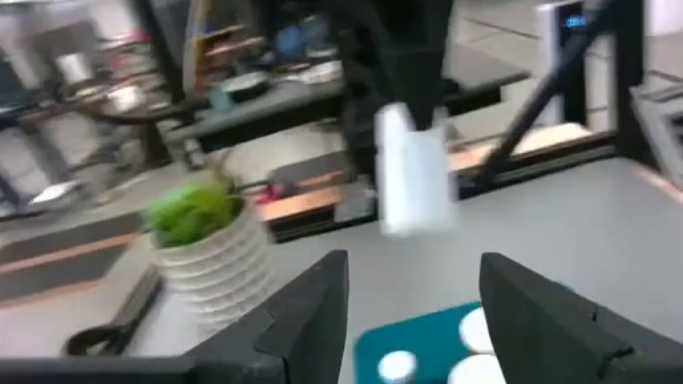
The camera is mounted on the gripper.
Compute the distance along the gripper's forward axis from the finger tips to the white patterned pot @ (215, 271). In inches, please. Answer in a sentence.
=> The approach depth from the fingertips to the white patterned pot @ (215, 271) is about 12.5 in.
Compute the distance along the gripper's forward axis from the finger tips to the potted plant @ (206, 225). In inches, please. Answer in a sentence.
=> The approach depth from the fingertips to the potted plant @ (206, 225) is about 13.4 in.
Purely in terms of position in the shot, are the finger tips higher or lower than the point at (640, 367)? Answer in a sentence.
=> The finger tips are higher in the shot.
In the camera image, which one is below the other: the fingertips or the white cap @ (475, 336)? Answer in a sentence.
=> In the camera image, the white cap @ (475, 336) is below the fingertips.
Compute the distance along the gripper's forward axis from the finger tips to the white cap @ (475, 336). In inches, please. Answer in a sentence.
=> The approach depth from the fingertips to the white cap @ (475, 336) is about 6.8 in.
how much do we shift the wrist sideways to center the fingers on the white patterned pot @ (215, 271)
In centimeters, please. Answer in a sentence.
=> To line the gripper up with the white patterned pot @ (215, 271), it needs to move 18.9 cm left.
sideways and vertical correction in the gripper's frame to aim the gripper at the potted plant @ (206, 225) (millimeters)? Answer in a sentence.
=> To line the gripper up with the potted plant @ (206, 225) in its own frame, it should move 202 mm left and 141 mm down.
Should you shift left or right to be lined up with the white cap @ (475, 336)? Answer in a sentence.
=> Aligning the TCP with the white cap @ (475, 336) requires a shift to the right.
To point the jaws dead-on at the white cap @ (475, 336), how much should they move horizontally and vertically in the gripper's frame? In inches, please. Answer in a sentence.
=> The in-plane displacement from the gripper axis to the white cap @ (475, 336) amounts to 2.5 in right and 6.2 in down.
